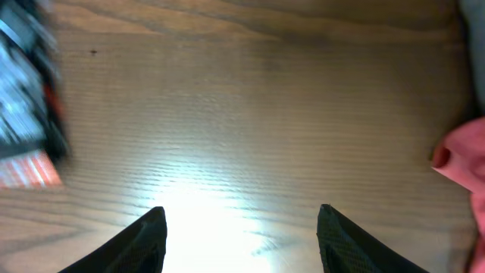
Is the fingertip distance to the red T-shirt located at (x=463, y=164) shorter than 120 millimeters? No.
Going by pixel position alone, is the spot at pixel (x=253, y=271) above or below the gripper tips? Below.
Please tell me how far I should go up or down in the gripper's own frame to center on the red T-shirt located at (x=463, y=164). Down: 39 millimeters.
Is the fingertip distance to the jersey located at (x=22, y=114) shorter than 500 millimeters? Yes.
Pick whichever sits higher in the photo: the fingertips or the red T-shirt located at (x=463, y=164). The red T-shirt located at (x=463, y=164).
